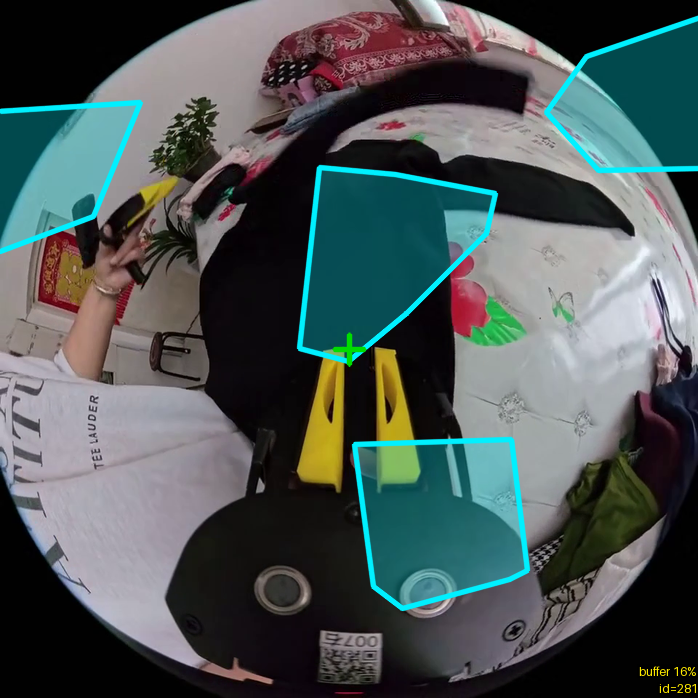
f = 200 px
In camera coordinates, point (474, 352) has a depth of 21.4 cm.
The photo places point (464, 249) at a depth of 23.7 cm.
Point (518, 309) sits 20.0 cm from the camera.
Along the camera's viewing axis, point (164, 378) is 151.0 cm out.
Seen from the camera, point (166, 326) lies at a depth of 158.1 cm.
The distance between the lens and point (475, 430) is 19.8 cm.
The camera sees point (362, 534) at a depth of 3.9 cm.
